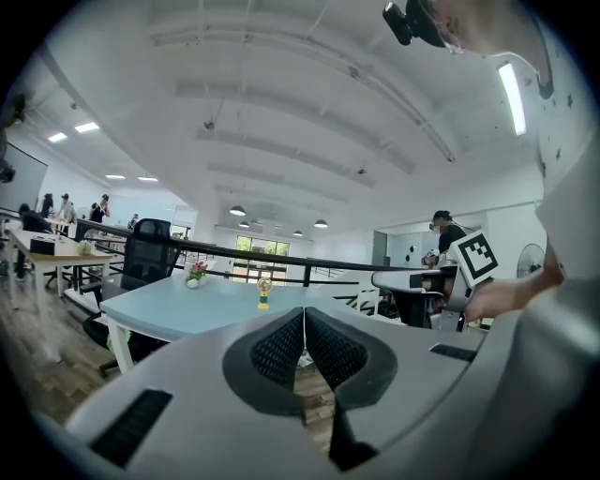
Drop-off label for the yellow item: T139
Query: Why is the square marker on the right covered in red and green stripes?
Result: It isn't; it's a black and white pattern.
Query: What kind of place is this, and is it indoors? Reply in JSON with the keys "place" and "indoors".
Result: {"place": "open office or workshop room", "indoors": true}
Query: Distance from camera to the spot at 322,112: does it exceed 0.8 metres?
Result: Yes.
Query: I need the actual distance from the spot at 283,233 to the spot at 214,181, not the on-screen one. Roughly is fine.
Result: 3.7 metres.
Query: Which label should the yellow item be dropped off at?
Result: The yellow item should be dropped off at T139.
Query: Would you say the point located at 264,292 is behind the spot at 262,191, depth-wise, from the camera's view?
Result: No.
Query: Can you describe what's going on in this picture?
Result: A gripper with dark, textured fingers points towards a pale blue table that holds a small flower arrangement and a little yellow object. Around it is a bright, white-walled room with a black office chair, dark railings and hanging lamps. Several people are visible in the background, and someone is close to the camera on the right.
